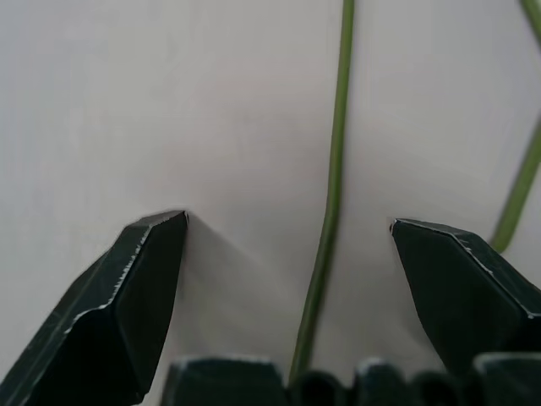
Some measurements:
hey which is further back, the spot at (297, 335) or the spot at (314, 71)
the spot at (314, 71)
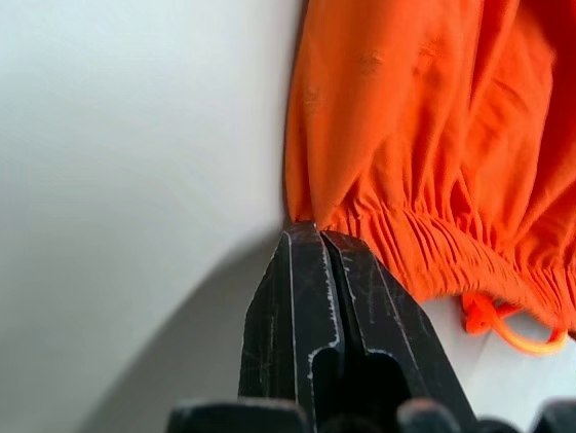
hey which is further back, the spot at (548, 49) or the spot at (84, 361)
the spot at (548, 49)
